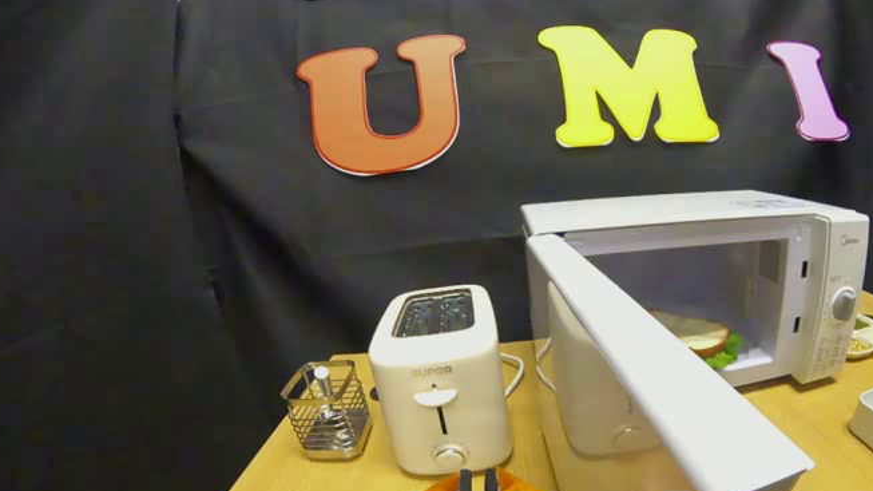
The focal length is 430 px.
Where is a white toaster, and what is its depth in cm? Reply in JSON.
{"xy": [443, 380], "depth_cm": 34.9}
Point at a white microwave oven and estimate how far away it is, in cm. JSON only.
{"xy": [812, 266], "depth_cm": 39.0}
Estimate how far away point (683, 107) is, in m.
0.715
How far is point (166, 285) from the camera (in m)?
0.574
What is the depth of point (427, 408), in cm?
35.5
